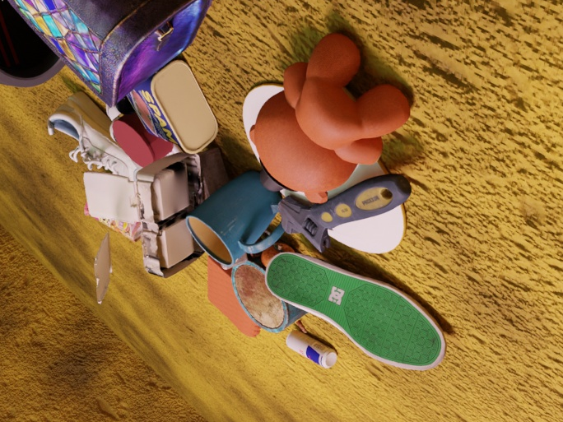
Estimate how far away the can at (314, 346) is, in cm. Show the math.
Edge pixels: (287, 336), (335, 362)
Real span ≈ 8.9 cm
Span in the image = sqrt((335 - 287)^2 + (362 - 336)^2) = 55 px
Focal length ≈ 760 px
Depth = focal length * real span / span in the image = 760 * 8.9 / 55 = 123.0 cm
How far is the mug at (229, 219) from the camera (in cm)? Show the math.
Edge pixels: (194, 240), (281, 187)
Real span ≈ 12.6 cm
Span in the image = sqrt((281 - 194)^2 + (240 - 187)^2) = 102 px
Depth = focal length * real span / span in the image = 760 * 12.6 / 102 = 93.9 cm
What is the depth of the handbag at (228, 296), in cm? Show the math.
Edge pixels: (209, 258), (251, 337)
Real span ≈ 14.7 cm
Span in the image = sqrt((251 - 209)^2 + (337 - 258)^2) = 89 px
Depth = focal length * real span / span in the image = 760 * 14.7 / 89 = 125.5 cm
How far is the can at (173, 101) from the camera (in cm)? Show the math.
Edge pixels: (154, 74), (201, 151)
Real span ≈ 11.1 cm
Span in the image = sqrt((201 - 154)^2 + (151 - 74)^2) = 90 px
Depth = focal length * real span / span in the image = 760 * 11.1 / 90 = 93.7 cm
